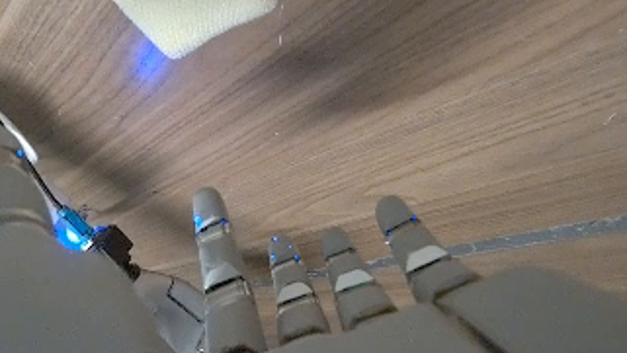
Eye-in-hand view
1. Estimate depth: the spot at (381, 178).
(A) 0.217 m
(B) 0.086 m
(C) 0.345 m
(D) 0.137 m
C
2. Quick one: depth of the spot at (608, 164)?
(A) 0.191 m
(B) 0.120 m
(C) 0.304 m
C
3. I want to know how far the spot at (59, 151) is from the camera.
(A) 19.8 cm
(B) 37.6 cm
B
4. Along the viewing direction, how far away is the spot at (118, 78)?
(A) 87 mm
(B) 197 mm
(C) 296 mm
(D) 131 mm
C
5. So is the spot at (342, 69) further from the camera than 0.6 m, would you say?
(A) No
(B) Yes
A
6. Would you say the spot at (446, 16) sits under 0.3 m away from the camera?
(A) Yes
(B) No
A
